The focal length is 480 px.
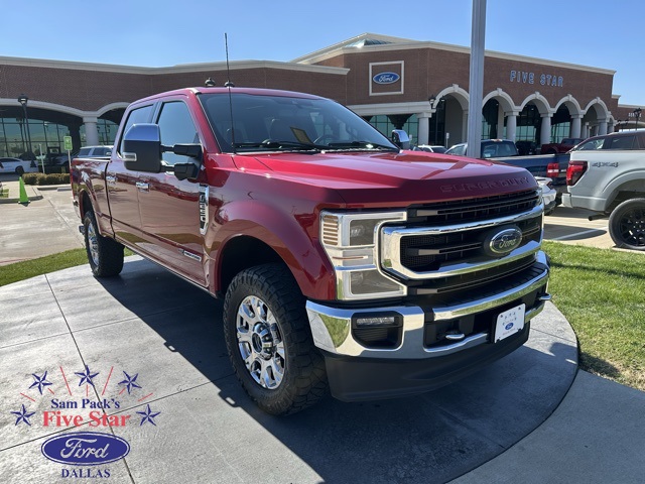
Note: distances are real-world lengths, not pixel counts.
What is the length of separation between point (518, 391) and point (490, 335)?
0.83 meters

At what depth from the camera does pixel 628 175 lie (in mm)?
7285

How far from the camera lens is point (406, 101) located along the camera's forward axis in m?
40.7

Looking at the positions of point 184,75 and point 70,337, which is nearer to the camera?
point 70,337

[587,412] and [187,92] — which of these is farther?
[187,92]

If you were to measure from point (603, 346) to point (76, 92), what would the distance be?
41.3m

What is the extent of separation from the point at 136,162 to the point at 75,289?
314 cm

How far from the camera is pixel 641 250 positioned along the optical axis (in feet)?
23.4

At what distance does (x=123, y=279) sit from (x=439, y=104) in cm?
4673

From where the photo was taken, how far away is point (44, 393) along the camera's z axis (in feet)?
10.8

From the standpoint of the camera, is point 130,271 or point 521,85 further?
point 521,85

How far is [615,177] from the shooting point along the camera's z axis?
24.4 feet

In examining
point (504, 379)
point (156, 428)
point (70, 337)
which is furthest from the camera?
point (70, 337)

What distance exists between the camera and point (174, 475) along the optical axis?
97.2 inches

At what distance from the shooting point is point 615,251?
6965mm

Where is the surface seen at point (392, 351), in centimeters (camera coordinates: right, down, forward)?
(34, 53, 235)

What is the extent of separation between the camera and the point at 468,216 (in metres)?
2.58

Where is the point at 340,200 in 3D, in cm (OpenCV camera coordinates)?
(8, -20, 231)

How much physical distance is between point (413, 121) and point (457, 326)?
4659cm

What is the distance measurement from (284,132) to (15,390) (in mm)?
2666

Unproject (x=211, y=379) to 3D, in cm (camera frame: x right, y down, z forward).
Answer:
(-81, 100, 349)

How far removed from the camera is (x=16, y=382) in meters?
3.48

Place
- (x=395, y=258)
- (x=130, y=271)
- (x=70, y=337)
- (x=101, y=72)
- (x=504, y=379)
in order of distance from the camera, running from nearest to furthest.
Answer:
(x=395, y=258) < (x=504, y=379) < (x=70, y=337) < (x=130, y=271) < (x=101, y=72)
